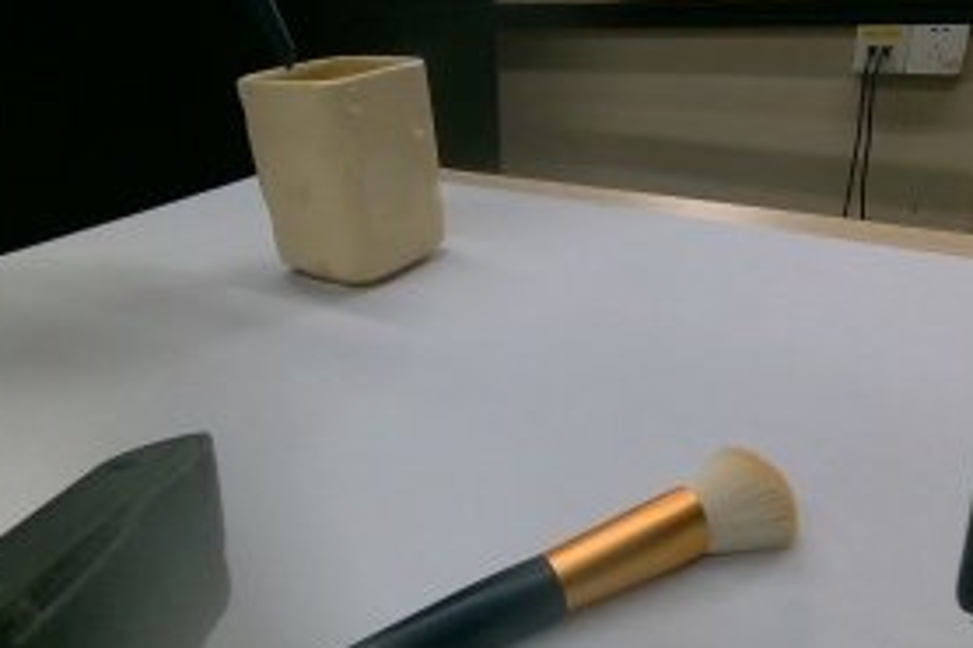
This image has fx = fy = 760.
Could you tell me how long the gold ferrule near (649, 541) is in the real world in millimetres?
45 mm.

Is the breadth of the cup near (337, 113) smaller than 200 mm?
Yes.

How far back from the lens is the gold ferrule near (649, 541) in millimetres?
207 mm.

